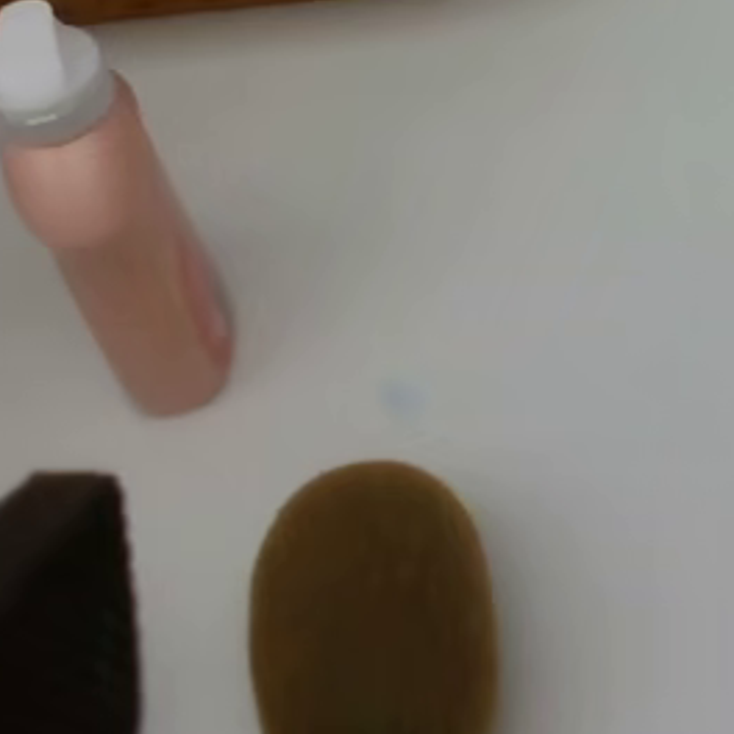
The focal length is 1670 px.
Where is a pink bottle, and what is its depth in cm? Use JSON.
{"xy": [84, 176], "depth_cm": 37.4}
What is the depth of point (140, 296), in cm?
40.6
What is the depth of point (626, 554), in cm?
40.7
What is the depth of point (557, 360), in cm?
44.5
